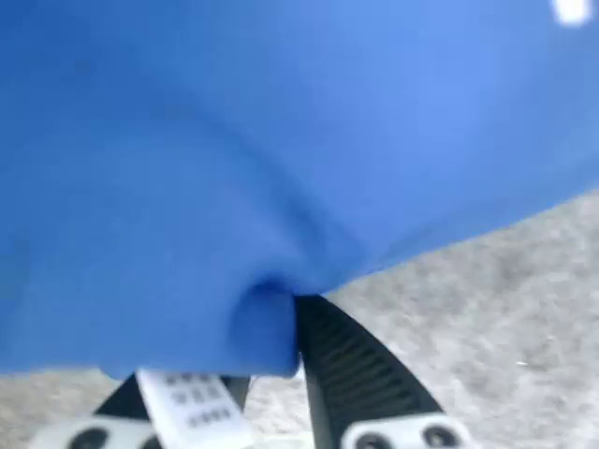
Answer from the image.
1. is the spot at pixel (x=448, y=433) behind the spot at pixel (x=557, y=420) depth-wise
No.
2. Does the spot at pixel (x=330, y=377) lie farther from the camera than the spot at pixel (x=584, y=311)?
No.
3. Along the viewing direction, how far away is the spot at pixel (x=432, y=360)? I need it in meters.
Roughly 0.15 m.
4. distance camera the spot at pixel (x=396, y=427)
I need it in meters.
I'd estimate 0.08 m.
